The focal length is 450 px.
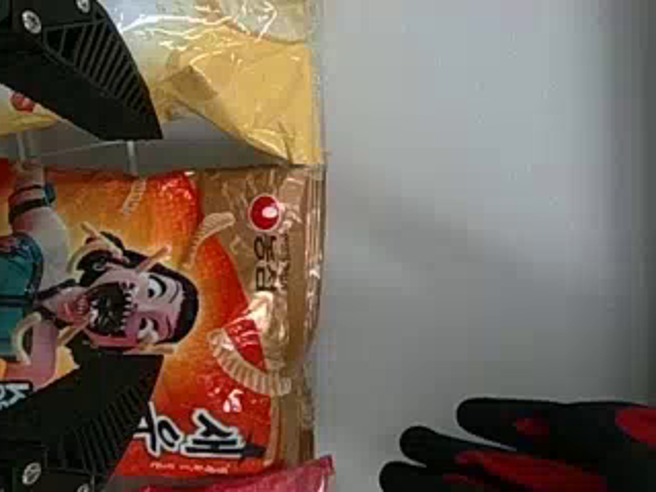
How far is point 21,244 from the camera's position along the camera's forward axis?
190 millimetres

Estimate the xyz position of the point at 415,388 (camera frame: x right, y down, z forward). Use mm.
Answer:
(43, 71, 224)

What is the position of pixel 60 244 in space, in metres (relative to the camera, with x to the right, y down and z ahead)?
(-0.118, 0.000, 0.193)

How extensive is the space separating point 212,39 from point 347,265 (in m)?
0.12

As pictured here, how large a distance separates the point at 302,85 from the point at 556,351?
163 millimetres

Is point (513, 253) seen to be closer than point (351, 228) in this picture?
Yes

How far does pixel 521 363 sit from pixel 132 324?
0.18 m

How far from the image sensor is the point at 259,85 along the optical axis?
0.580 feet

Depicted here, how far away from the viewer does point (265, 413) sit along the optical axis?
209 millimetres

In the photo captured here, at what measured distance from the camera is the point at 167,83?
0.17 meters

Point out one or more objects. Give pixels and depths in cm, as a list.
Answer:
- bag (226,277): 19.8 cm

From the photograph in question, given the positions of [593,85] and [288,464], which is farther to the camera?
[288,464]

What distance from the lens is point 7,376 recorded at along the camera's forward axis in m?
0.19

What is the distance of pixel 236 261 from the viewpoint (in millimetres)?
198

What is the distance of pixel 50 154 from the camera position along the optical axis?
0.24 m

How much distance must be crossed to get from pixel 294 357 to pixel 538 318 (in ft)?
0.37

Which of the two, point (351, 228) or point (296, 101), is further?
point (351, 228)

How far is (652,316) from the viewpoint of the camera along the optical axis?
0.19 meters
